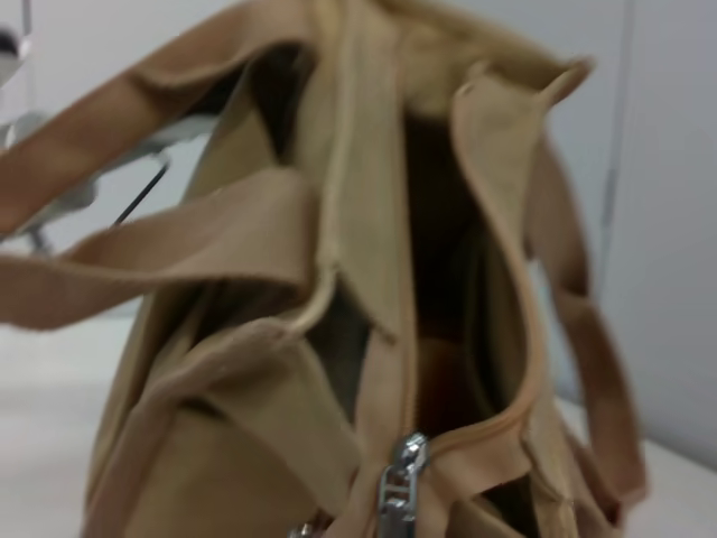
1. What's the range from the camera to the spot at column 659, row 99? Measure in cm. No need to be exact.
Depth: 60 cm.
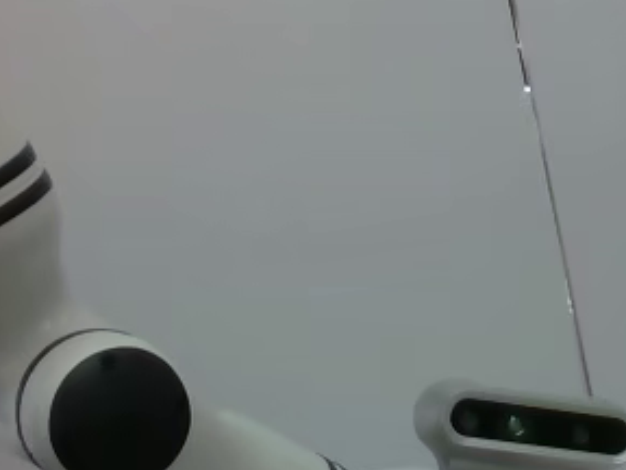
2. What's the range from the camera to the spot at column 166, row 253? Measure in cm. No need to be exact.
Depth: 86 cm.
